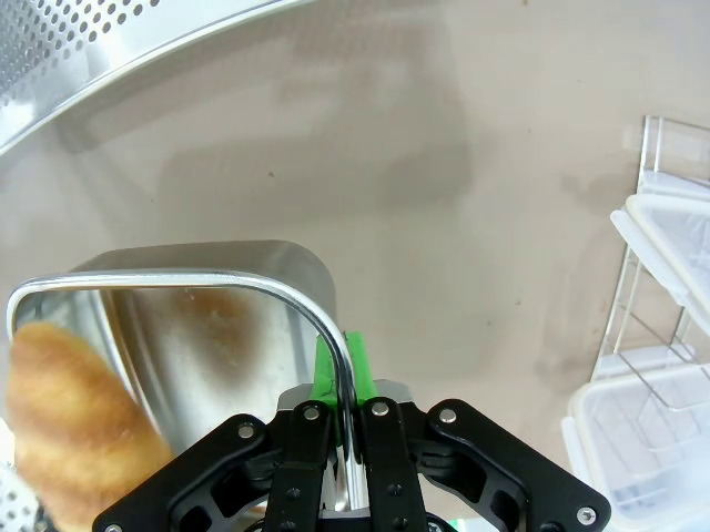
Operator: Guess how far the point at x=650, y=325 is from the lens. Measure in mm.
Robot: Around 291 mm.
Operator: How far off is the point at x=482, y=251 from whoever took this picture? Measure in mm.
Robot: Maybe 266 mm.
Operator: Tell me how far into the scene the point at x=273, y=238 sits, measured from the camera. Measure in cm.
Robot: Its depth is about 26 cm.
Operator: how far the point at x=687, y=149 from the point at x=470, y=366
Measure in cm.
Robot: They're about 25 cm apart.
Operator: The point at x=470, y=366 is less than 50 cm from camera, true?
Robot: Yes
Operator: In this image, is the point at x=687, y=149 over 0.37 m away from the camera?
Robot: No
